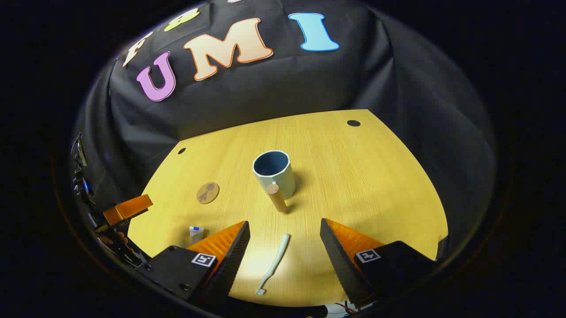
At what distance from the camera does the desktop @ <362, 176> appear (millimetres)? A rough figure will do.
304 mm

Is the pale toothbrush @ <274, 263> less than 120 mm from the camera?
no

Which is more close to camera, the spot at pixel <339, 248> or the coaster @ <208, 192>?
the spot at pixel <339, 248>

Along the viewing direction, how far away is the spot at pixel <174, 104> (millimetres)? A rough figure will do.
509 mm

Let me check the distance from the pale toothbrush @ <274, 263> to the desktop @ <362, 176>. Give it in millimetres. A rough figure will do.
291 mm

